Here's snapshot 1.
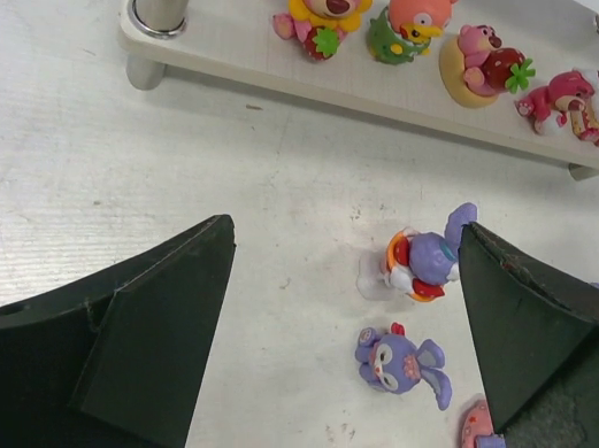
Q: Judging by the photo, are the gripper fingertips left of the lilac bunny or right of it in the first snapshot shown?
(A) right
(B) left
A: B
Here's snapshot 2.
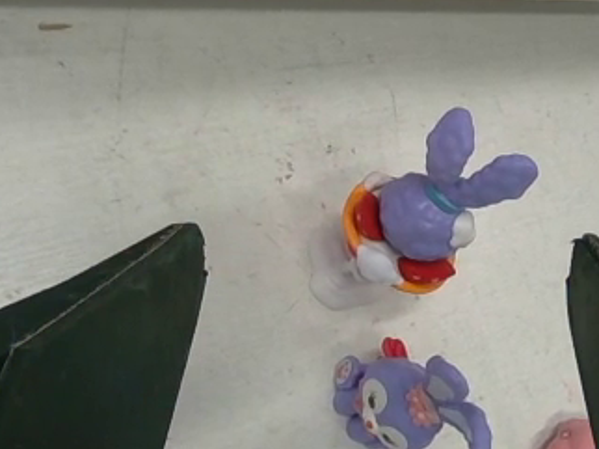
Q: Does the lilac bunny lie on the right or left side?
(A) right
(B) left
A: A
